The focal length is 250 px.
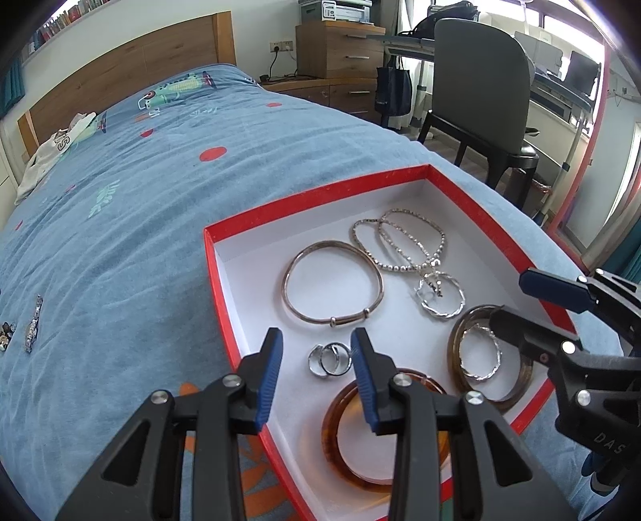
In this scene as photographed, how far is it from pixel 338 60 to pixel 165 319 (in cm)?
165.8

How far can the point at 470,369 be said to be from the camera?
129mm

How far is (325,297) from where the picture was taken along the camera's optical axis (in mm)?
167

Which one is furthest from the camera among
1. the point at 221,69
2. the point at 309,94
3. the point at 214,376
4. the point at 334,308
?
the point at 309,94

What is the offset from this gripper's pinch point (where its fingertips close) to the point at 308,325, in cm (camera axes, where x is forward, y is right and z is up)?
(2.4, -0.5, -0.1)

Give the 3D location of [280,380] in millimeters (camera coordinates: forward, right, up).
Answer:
(134, -22, -65)

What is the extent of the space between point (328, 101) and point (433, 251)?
1.541m

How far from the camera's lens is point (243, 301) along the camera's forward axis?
0.166 metres

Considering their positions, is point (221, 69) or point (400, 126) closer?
point (221, 69)

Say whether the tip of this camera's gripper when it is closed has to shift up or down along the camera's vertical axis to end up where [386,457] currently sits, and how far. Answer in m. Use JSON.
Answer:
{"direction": "down", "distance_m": 0.068}

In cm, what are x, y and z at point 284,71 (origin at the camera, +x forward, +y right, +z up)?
(133.4, -23.8, 142.0)

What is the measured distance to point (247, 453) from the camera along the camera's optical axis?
102 mm

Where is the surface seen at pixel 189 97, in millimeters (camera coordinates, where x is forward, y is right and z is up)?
(761, -552, 741)

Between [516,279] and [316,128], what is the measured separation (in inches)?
13.82

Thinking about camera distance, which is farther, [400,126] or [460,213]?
[400,126]

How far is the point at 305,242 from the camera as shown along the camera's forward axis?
194 millimetres

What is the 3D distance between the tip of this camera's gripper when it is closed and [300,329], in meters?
0.025

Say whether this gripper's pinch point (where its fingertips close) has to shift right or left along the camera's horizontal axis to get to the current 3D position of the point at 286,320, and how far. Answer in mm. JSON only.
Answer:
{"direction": "left", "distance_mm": 20}

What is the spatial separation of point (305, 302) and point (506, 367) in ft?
0.508

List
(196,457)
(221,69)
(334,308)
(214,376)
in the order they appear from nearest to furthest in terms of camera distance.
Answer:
(196,457), (214,376), (334,308), (221,69)

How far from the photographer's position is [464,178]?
0.274 m

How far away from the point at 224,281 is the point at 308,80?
1.520m

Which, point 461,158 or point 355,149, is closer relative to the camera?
point 355,149

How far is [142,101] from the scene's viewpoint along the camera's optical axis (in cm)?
71.9

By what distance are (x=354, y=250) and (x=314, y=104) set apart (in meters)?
0.526

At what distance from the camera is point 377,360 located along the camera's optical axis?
89 millimetres

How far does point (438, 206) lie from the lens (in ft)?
0.679
